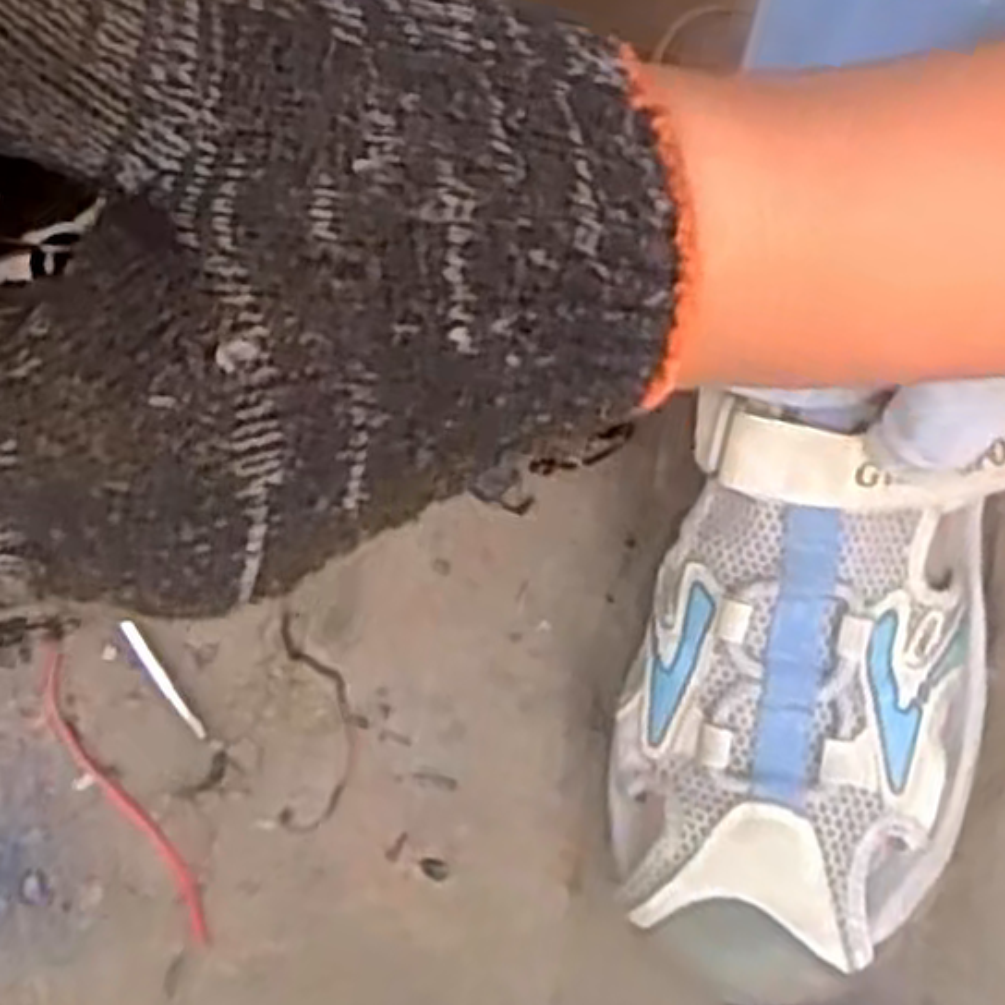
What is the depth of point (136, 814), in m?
0.460
